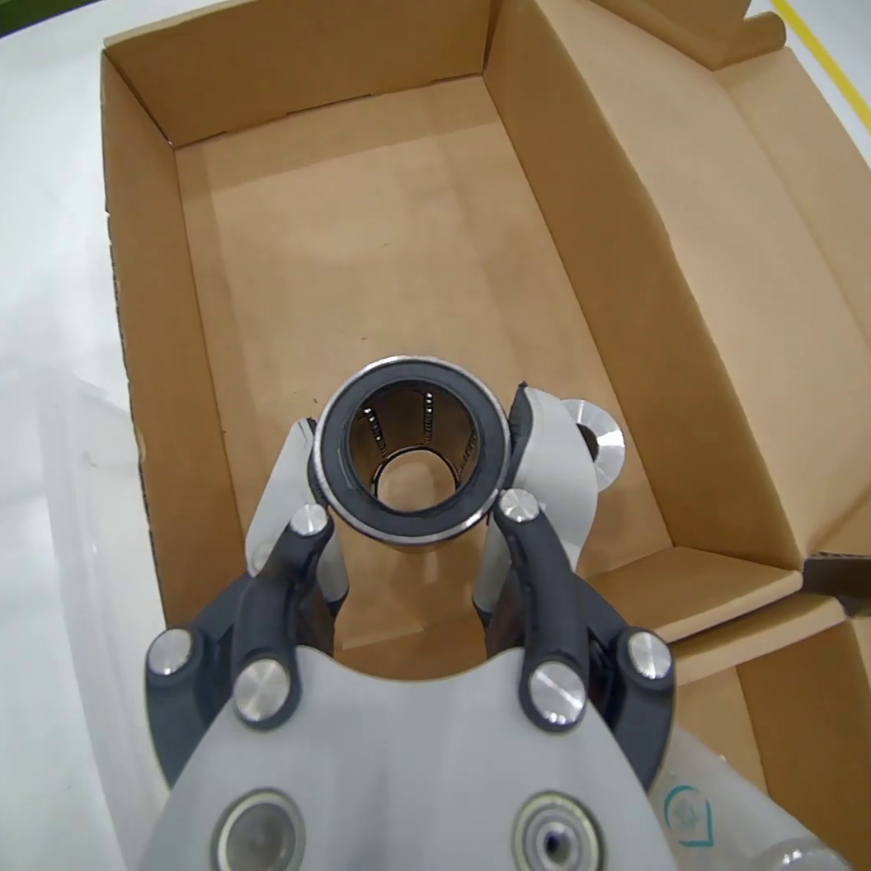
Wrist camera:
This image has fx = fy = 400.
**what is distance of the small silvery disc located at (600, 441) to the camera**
14.8 centimetres

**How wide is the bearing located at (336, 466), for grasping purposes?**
5.2 centimetres

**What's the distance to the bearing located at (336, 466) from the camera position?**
10.4 centimetres

